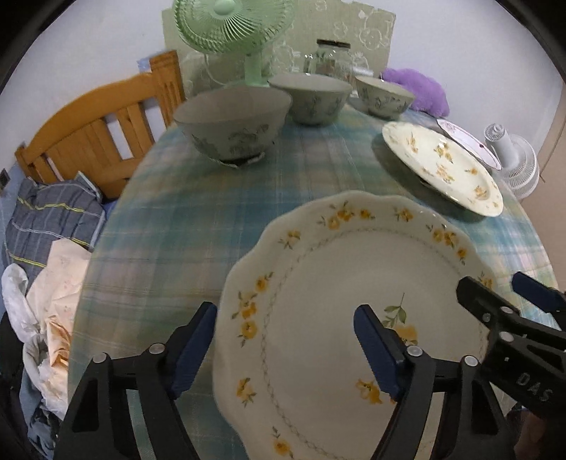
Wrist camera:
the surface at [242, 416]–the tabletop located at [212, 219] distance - 16 centimetres
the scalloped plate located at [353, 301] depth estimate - 14 centimetres
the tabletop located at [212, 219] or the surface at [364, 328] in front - the surface at [364, 328]
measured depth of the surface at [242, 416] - 8 centimetres
